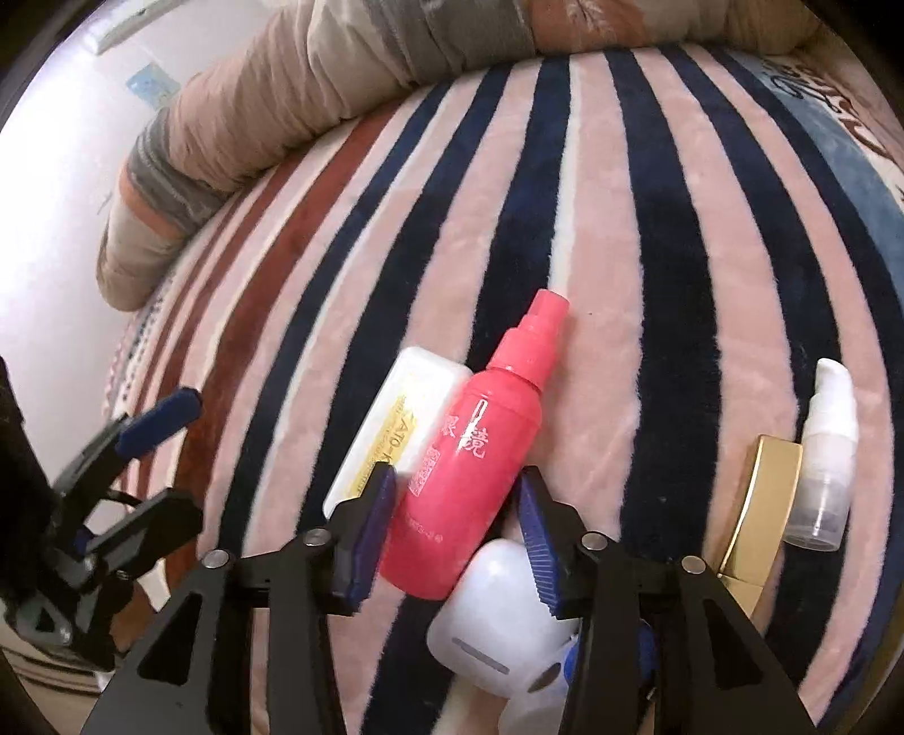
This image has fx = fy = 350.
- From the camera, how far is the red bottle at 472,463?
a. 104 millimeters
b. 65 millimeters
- a.
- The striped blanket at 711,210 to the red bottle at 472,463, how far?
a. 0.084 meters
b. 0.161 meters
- b.
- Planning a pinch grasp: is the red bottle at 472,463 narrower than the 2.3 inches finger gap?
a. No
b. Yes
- b.
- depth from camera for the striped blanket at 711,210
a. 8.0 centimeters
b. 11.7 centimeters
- b.
